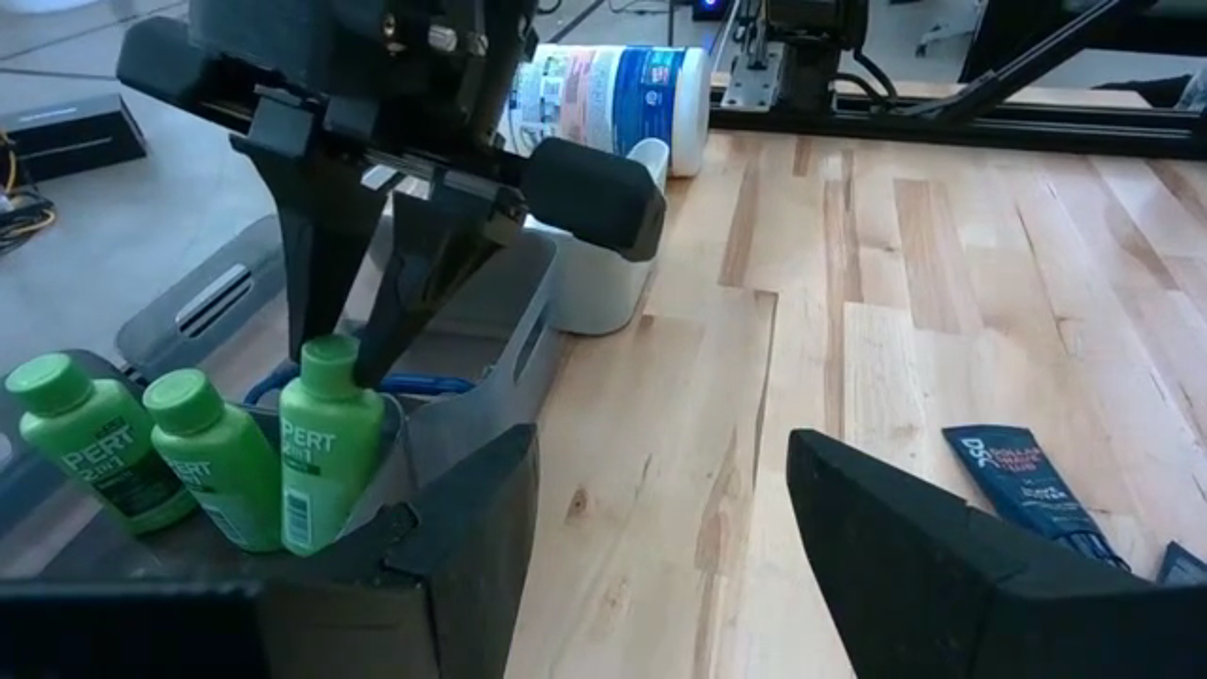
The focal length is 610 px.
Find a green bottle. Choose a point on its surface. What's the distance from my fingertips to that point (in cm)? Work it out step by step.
Where the fingertips would meet: pixel (665, 453), depth ≈ 11.0 cm
Green bottle: pixel (332, 412), depth ≈ 21.9 cm
Ahead = object depth − fingertip depth = 21.9 − 11.0 = 10.9 cm
Right of the fingertips ≈ -10.9 cm
Down from the fingertips ≈ 0.5 cm
Total distance = √(ahead² + right² + down²) = √(10.9² + (-10.9)² + 0.5²) = 15.4 cm
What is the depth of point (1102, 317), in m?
0.388
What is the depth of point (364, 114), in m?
0.187
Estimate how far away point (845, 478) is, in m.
0.085
